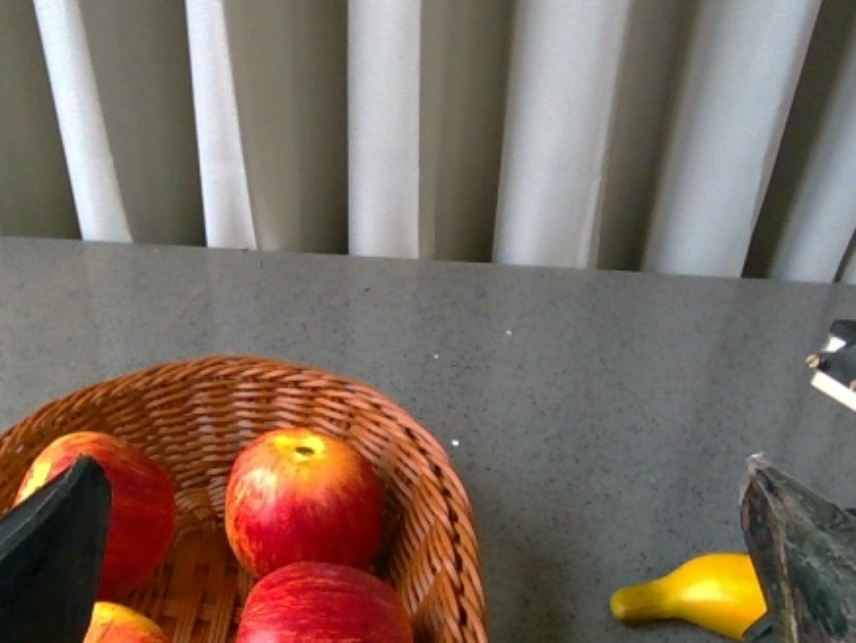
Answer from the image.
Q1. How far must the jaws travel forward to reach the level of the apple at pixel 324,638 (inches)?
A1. 3.7

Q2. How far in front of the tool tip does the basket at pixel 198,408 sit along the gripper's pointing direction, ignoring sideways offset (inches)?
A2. 10.7

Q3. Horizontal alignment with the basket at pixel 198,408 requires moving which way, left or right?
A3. left

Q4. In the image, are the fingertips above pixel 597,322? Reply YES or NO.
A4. NO.

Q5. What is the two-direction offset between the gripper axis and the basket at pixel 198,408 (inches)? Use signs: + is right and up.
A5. [-3.6, -7.4]

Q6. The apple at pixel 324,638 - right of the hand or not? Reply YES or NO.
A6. NO.

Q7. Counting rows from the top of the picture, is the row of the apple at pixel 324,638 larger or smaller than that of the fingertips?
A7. Larger.

